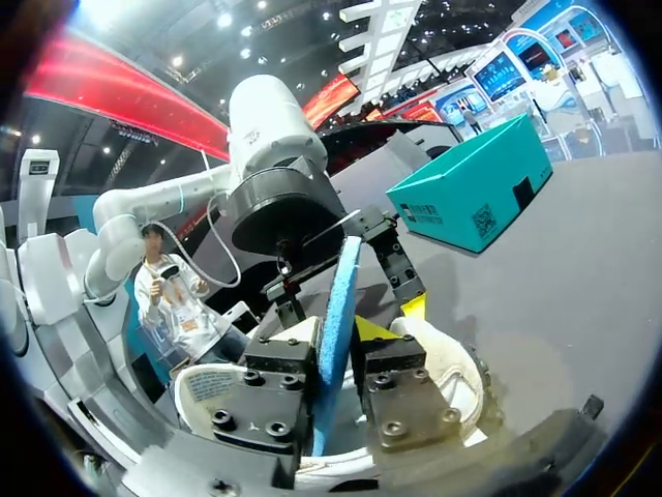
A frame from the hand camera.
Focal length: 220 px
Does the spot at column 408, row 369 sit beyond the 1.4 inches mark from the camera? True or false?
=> true
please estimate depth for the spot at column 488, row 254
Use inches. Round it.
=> around 11 inches
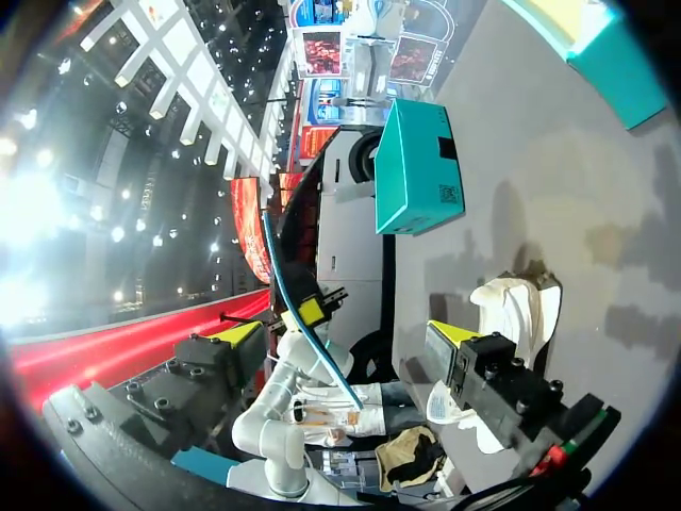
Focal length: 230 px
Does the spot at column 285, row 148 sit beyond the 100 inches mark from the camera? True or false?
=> true
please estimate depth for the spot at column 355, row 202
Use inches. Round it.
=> around 110 inches
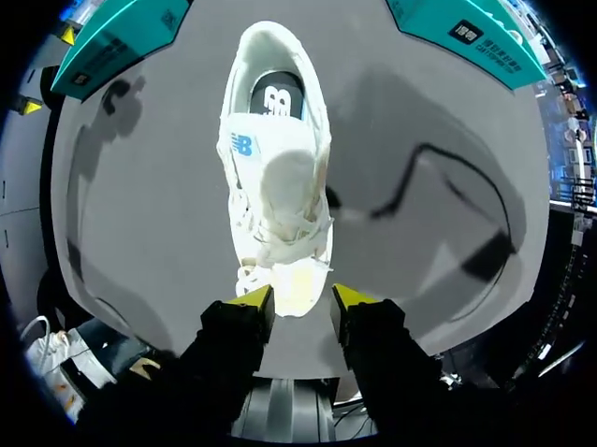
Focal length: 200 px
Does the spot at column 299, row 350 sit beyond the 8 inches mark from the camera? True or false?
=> true
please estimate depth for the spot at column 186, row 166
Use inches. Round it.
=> around 9 inches
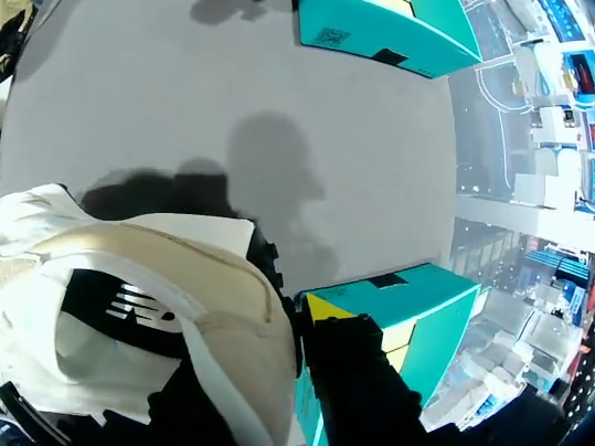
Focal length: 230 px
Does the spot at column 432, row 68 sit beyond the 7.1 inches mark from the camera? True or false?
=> true
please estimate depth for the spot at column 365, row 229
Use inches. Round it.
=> around 15 inches
